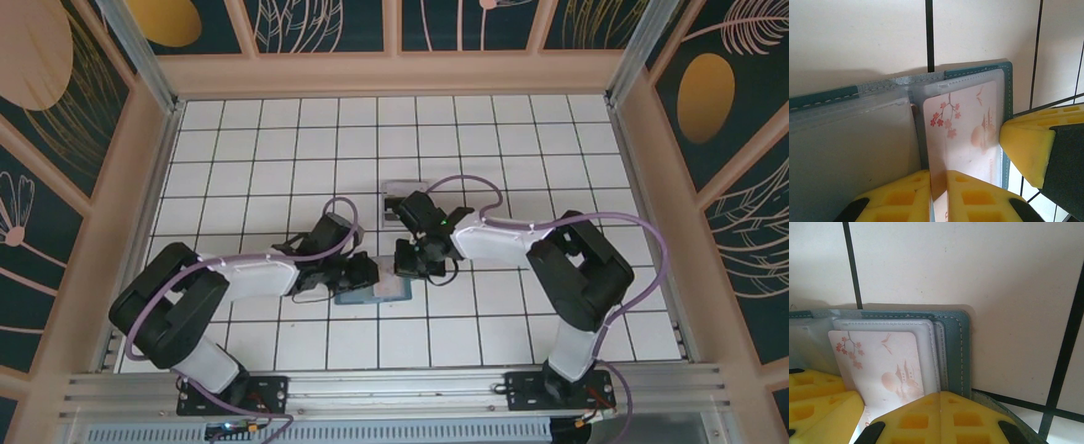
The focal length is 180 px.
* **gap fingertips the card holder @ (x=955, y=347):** 0.031m
